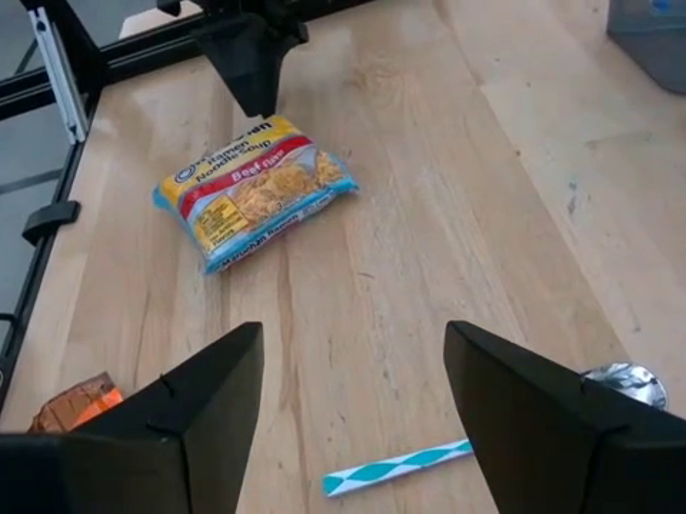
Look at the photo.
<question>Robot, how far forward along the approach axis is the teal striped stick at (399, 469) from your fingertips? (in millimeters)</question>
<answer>~92 mm.</answer>
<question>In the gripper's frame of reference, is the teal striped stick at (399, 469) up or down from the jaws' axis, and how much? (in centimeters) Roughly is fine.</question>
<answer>13 cm down.</answer>
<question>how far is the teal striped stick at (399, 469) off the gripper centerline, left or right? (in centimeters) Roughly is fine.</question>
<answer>4 cm to the right.</answer>
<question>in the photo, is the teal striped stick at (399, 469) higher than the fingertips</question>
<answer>No.</answer>
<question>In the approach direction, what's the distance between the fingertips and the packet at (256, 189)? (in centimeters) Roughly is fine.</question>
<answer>~25 cm.</answer>
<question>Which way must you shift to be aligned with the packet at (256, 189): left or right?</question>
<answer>Left.</answer>
